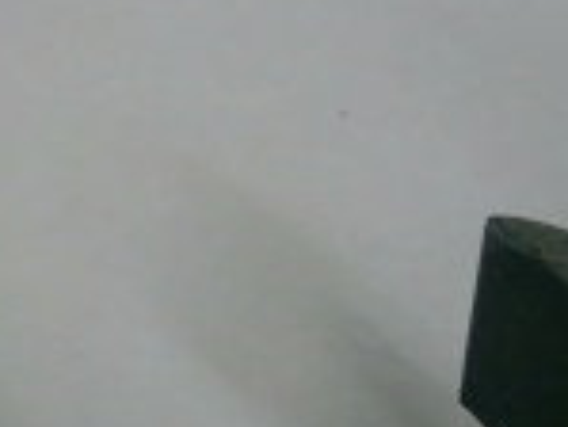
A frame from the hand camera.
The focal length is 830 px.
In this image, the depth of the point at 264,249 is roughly 15 cm.
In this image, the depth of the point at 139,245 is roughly 16 cm.
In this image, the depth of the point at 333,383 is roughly 14 cm.
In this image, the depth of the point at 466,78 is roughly 16 cm.
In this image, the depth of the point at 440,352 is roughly 14 cm.
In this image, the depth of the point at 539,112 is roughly 16 cm.
